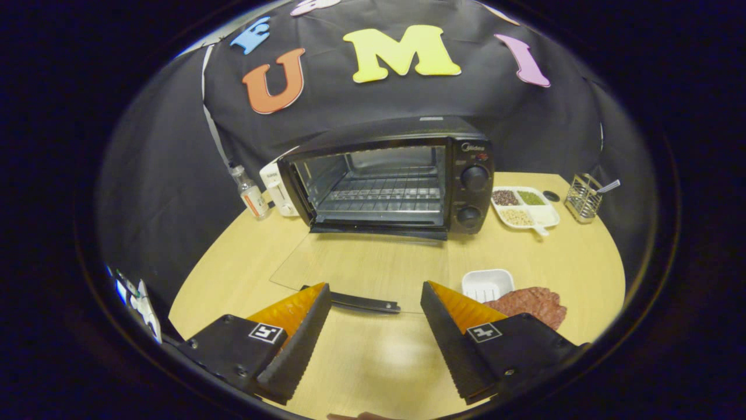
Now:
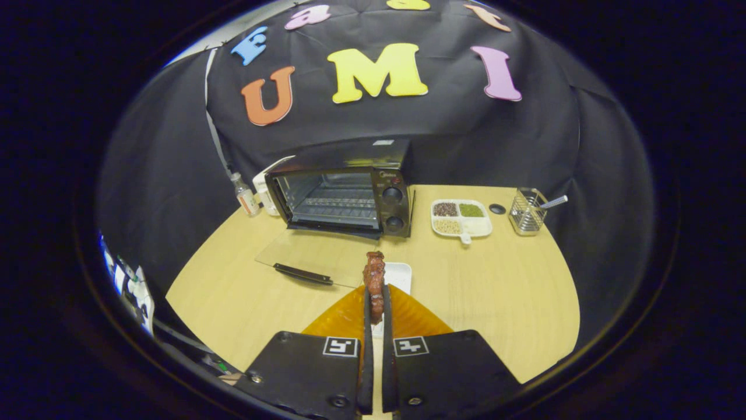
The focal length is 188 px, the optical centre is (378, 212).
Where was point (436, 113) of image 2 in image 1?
[473, 94]
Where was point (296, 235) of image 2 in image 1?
[324, 241]
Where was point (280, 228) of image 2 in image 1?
[299, 232]
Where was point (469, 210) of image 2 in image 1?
[528, 197]
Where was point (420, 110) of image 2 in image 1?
[455, 90]
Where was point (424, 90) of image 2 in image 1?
[457, 70]
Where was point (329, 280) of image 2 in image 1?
[396, 307]
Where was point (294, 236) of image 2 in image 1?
[321, 242]
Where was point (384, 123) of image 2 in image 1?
[417, 104]
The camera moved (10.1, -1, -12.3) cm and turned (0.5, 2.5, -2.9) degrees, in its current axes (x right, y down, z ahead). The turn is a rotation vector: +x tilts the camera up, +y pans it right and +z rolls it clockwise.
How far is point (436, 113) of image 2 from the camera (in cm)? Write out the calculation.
In image 1: (473, 94)
Lens distortion: too large to triangulate
Depth by eye ≈ 58.4 cm
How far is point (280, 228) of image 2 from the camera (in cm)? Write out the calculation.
In image 1: (299, 232)
Lens distortion: too large to triangulate
Depth by eye ≈ 55.5 cm
